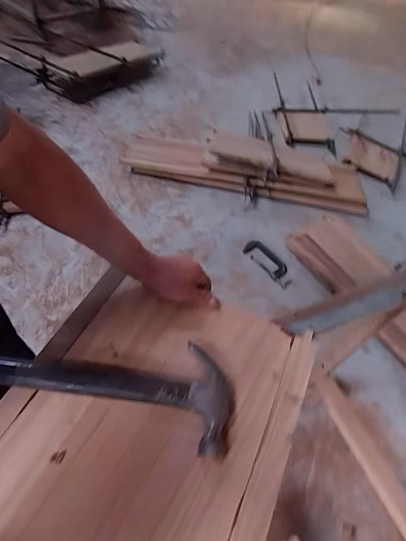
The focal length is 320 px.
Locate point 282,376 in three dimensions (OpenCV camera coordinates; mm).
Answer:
(109, 146, 442)

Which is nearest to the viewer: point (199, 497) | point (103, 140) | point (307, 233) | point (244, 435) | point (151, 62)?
point (199, 497)

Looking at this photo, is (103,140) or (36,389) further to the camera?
(103,140)

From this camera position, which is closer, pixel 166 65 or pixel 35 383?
pixel 35 383

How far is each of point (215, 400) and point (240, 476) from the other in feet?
0.29

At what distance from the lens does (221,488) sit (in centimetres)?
36.2

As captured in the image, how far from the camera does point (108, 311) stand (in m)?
0.47

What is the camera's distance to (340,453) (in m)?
1.02

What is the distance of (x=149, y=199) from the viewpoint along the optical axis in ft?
5.61

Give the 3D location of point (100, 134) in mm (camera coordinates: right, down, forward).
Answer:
(-627, -830, 1947)

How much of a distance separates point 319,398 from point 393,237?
1387mm

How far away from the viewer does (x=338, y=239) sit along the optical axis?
4.920 ft

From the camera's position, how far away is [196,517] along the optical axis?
13.55 inches

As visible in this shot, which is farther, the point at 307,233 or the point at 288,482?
the point at 307,233

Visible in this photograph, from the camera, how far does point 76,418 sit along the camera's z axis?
38.8 cm

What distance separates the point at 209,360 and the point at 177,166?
1.43 meters

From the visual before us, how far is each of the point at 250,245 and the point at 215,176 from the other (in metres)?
0.43

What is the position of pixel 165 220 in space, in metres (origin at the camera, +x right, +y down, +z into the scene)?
(-0.194, -0.262, 1.660)

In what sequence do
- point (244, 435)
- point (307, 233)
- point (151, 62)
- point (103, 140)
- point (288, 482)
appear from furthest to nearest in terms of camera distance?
point (151, 62), point (103, 140), point (307, 233), point (288, 482), point (244, 435)

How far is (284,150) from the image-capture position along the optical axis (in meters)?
1.94

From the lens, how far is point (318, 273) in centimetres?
144.0

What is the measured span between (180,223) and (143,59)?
57.84 inches

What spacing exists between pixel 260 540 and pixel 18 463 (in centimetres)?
27.9
